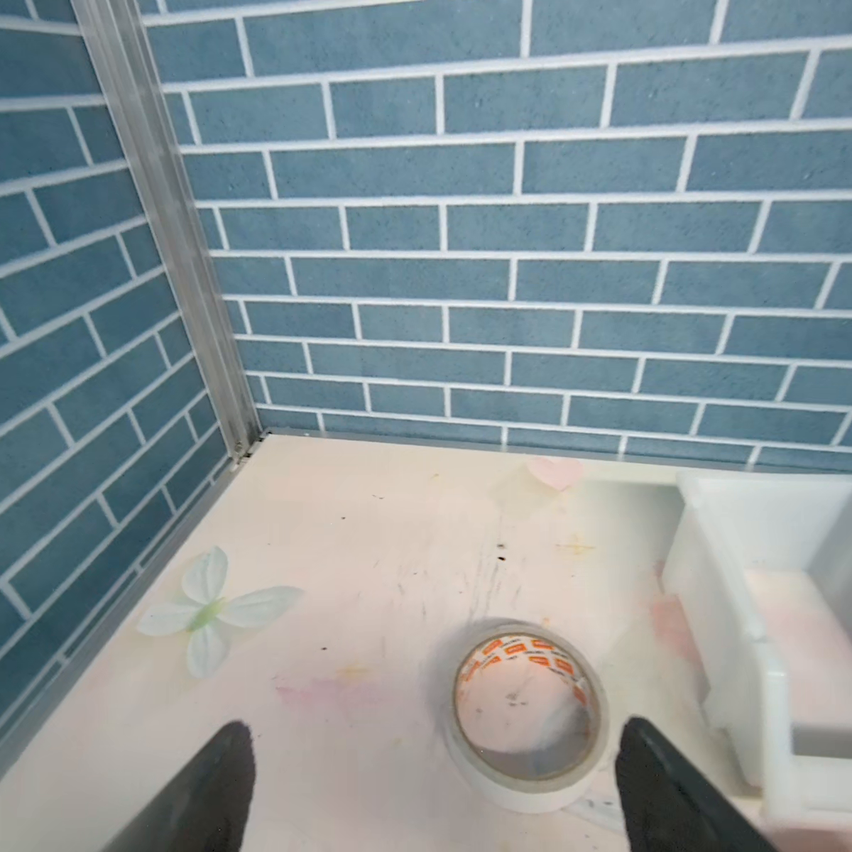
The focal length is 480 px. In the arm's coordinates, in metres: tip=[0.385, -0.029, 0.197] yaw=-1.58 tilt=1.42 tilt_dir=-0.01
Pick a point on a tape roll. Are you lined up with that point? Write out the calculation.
Tape roll: at (504, 789)
Going straight down, the gripper lands: below the image
Gap right in the image ≈ 0.033 m
Gap up in the image ≈ 0.056 m
Image right, in the arm's axes = (cos(yaw), sin(yaw)) = (cos(-1.58), sin(-1.58)) = (-0.009, -1.000)
Image up, in the arm's axes = (-sin(yaw), cos(yaw)) = (1.000, -0.009)
Move = gap right * image right + gap up * image up = 0.033 * (-0.009, -1.000) + 0.056 * (1.000, -0.009) = (0.056, -0.034) m
Target = tip + move = (0.385, -0.029) + (0.056, -0.034) = (0.441, -0.063) m
Length of the move = sqrt(0.056^2 + (-0.034)^2) = 0.066 m
Lined up (within 0.02 m)? 0.066 >= 0.02, so no
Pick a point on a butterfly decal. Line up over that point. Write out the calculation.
Butterfly decal: at (210, 612)
Going straight down, the gripper lands: below the image
Gap right in the image ≈ -0.168 m
Gap up in the image ≈ 0.177 m
Image right, in the arm's axes = (cos(yaw), sin(yaw)) = (cos(-1.58), sin(-1.58)) = (-0.009, -1.000)
Image up, in the arm's axes = (-sin(yaw), cos(yaw)) = (1.000, -0.009)
Move = gap right * image right + gap up * image up = -0.168 * (-0.009, -1.000) + 0.177 * (1.000, -0.009) = (0.179, 0.166) m
Target = tip + move = (0.385, -0.029) + (0.179, 0.166) = (0.564, 0.137) m
Length of the move = sqrt(0.179^2 + 0.166^2) = 0.244 m
Lined up to begin with (within 0.02 m)? 0.244 >= 0.02, so no
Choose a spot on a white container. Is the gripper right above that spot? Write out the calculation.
White container: at (719, 604)
Going straight down, the gripper lands: below the image
Gap right in the image ≈ 0.165 m
Gap up in the image ≈ 0.131 m
Image right, in the arm's axes = (cos(yaw), sin(yaw)) = (cos(-1.58), sin(-1.58)) = (-0.009, -1.000)
Image up, in the arm's axes = (-sin(yaw), cos(yaw)) = (1.000, -0.009)
Move = gap right * image right + gap up * image up = 0.165 * (-0.009, -1.000) + 0.131 * (1.000, -0.009) = (0.130, -0.166) m
Target = tip + move = (0.385, -0.029) + (0.130, -0.166) = (0.515, -0.195) m
Length of the move = sqrt(0.130^2 + (-0.166)^2) = 0.211 m
Lined up (within 0.02 m)? 0.211 >= 0.02, so no
